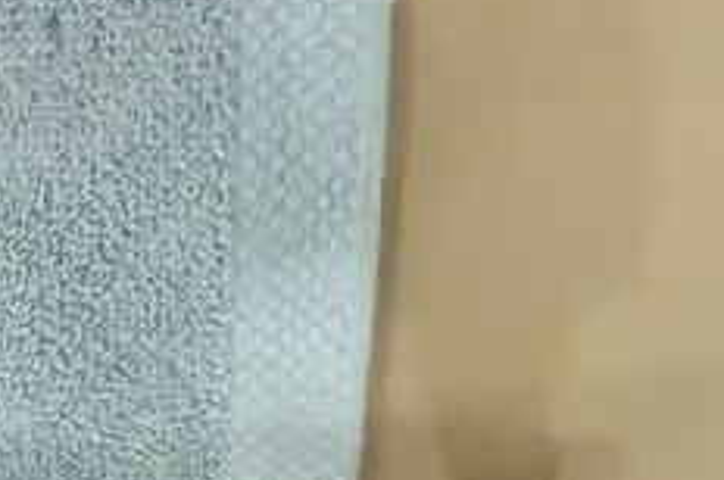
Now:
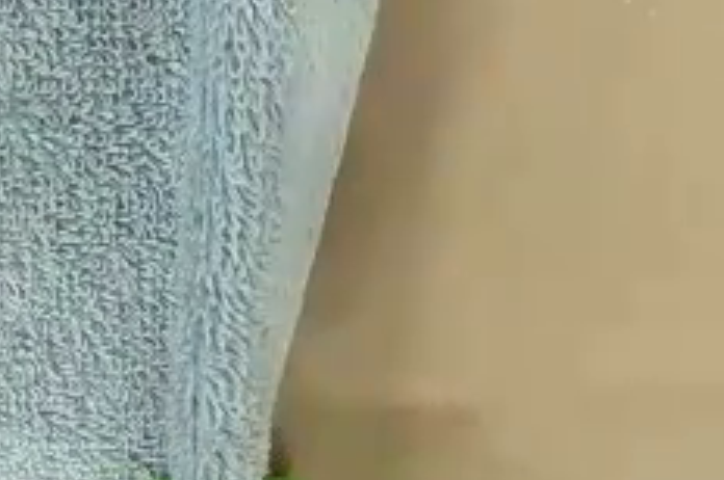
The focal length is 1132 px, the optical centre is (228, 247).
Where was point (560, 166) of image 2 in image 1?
[358, 187]
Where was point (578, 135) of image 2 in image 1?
[375, 153]
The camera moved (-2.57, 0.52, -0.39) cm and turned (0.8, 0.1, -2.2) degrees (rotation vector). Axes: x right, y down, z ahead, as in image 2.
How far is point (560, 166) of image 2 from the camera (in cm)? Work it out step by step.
In image 1: (358, 187)
Lens distortion: too large to triangulate
Depth by eye ≈ 13.5 cm
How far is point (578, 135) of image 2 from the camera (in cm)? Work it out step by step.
In image 1: (375, 153)
Lens distortion: too large to triangulate
Depth by eye ≈ 13.3 cm
